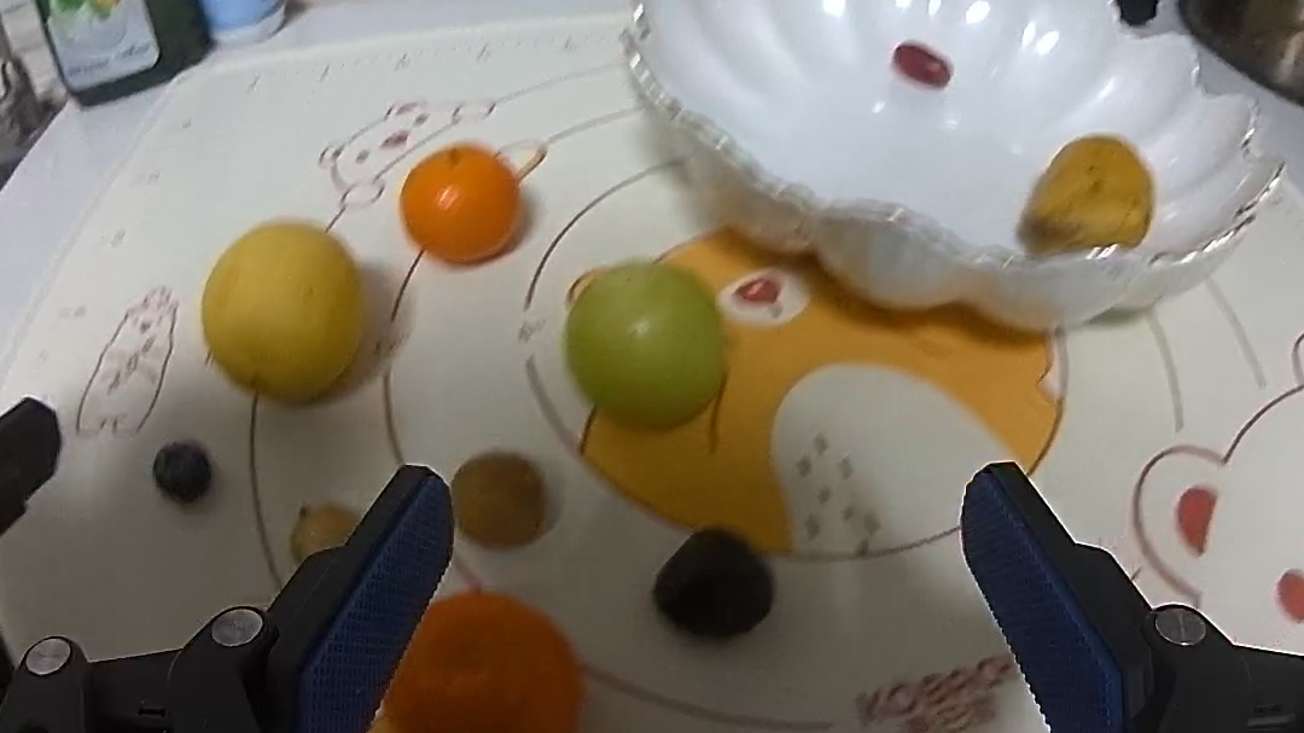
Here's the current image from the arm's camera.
Seen from the camera, which is farther off, the small red fruit at (923, 62) or the white bowl at (818, 210)?

the small red fruit

Could you work out the distance between the brown fruit at (500, 500) and the big yellow fruit at (283, 309)?

around 0.084 meters

Estimate the camera's range to the small dark berry at (180, 472).

around 0.179 meters

In the real world, how wide is the green apple at (645, 345)?

around 0.047 meters

Tell me the distance between the white bowl at (818, 210) and the brownish-yellow fruit at (1089, 195).

around 0.127 meters

